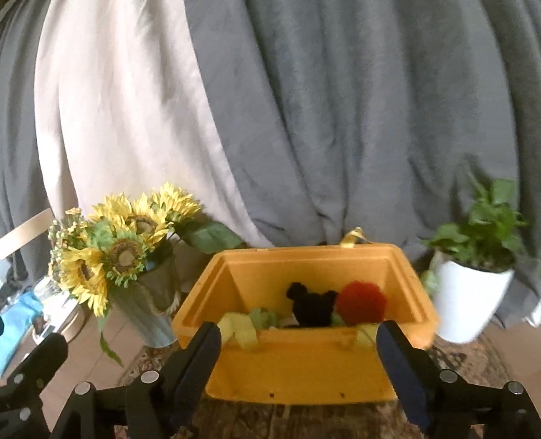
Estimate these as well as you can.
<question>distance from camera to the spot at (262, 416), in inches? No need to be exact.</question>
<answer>about 10 in</answer>
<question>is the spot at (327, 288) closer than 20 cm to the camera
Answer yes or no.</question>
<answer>no</answer>
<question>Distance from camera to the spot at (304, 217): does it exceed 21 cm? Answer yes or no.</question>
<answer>yes</answer>
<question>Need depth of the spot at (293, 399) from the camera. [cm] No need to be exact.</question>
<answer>about 28 cm</answer>
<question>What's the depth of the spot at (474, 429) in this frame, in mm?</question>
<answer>about 161 mm</answer>
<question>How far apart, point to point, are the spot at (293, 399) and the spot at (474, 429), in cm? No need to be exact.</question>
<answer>about 26 cm</answer>
